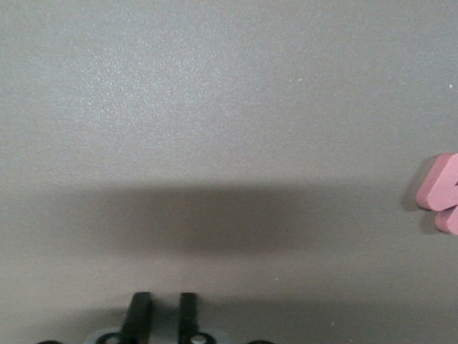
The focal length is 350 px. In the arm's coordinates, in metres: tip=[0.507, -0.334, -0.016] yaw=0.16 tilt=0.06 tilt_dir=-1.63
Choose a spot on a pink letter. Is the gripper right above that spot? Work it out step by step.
Pink letter: pixel (444, 194)
Going straight down, the gripper lands at: (162, 314)
Offset right in the image ~ 0.119 m
Offset up in the image ~ 0.059 m
Image right, in the arm's axes = (cos(yaw), sin(yaw)) = (cos(0.16), sin(0.16)) = (0.987, 0.159)
Image up, in the arm's axes = (-sin(yaw), cos(yaw)) = (-0.159, 0.987)
Move = offset right * image right + offset up * image up = 0.119 * (0.987, 0.159) + 0.059 * (-0.159, 0.987) = (0.108, 0.077) m
Goal = tip + move = (0.507, -0.334) + (0.108, 0.077) = (0.615, -0.257) m
Length of the move = sqrt(0.108**2 + 0.077**2) = 0.133 m
Lined up (within 0.02 m)? 0.133 >= 0.02, so no
